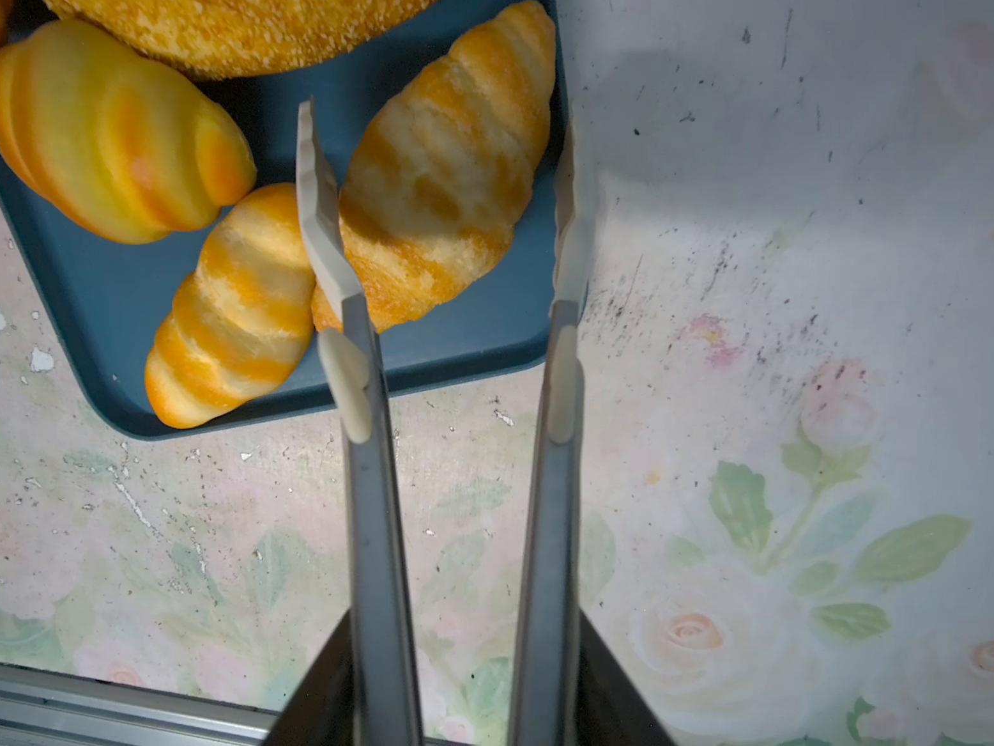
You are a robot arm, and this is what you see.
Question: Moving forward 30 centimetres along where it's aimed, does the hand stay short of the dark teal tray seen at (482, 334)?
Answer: nope

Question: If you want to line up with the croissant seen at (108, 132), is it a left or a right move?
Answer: left

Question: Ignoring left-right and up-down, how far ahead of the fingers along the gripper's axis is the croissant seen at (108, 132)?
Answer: 104 millimetres

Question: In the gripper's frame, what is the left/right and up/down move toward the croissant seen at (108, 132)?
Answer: 115 millimetres to the left / 92 millimetres up

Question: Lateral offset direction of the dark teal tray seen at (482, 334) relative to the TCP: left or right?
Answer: right

